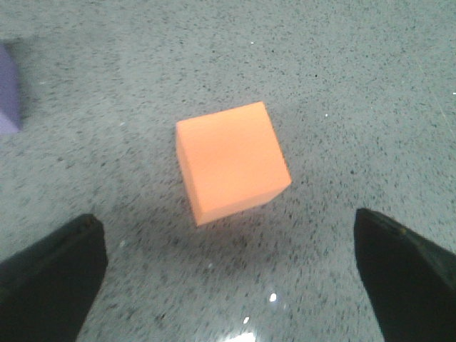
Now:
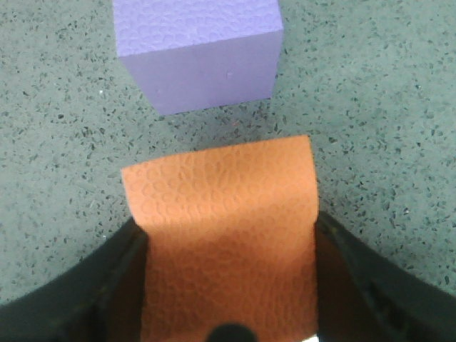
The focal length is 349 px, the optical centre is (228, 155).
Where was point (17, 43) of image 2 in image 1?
out of view
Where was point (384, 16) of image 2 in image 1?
[108, 76]
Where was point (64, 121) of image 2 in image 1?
out of view
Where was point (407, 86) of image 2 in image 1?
[118, 123]
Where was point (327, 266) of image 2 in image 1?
on the gripper
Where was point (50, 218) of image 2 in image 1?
out of view
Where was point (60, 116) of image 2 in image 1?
out of view
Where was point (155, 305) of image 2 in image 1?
out of view
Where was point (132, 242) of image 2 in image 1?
on the gripper
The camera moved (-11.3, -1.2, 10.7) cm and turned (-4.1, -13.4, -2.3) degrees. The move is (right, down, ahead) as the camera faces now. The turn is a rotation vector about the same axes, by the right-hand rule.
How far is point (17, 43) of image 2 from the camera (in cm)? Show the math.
Match in image 1: out of view, so can't triangulate
Depth by eye ≈ 20.3 cm
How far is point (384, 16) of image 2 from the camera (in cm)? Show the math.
Match in image 1: (108, 76)
Lens distortion: small
With the camera's turn undone = (108, 76) rotated by (4.1, 13.4, 2.3) degrees = (196, 51)
Parallax in x = 196 - 384 = -188 px
Pixels from centre = 196 - 228 = -32 px
Depth = (focal length * move right - pixels from centre * move ahead) / parallax = (349 * (-11.3) - (-32) * 10.7) / (-188) = (-3943.7 - (-342.4)) / (-188) = -3601.3 / (-188) = 19.2 cm
